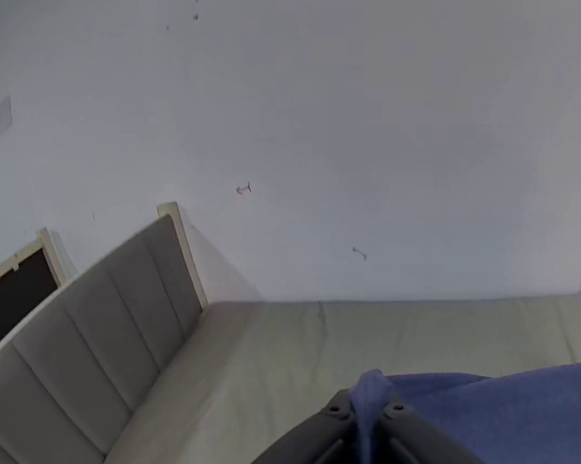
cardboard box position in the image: not in view
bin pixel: not in this picture
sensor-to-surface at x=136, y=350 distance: 746 mm
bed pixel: x=350, y=353
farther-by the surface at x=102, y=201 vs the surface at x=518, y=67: 538 mm
